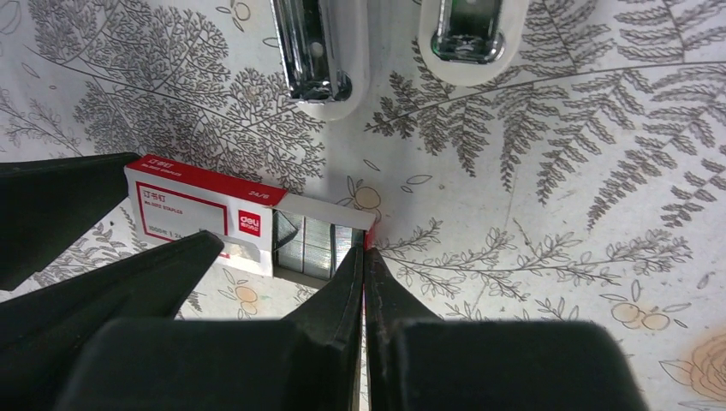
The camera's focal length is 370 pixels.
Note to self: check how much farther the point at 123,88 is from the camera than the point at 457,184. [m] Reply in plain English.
About 0.021 m.
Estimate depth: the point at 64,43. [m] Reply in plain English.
The depth is 0.148 m.
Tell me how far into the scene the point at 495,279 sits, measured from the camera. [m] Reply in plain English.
It's roughly 0.145 m from the lens.
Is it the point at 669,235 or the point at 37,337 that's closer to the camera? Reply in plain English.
Going with the point at 37,337.
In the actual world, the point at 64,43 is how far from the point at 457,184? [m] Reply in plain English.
Roughly 0.166 m.
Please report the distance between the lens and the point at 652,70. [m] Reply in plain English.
It's roughly 0.098 m from the lens.
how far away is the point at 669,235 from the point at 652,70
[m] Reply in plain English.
Close to 0.054 m.
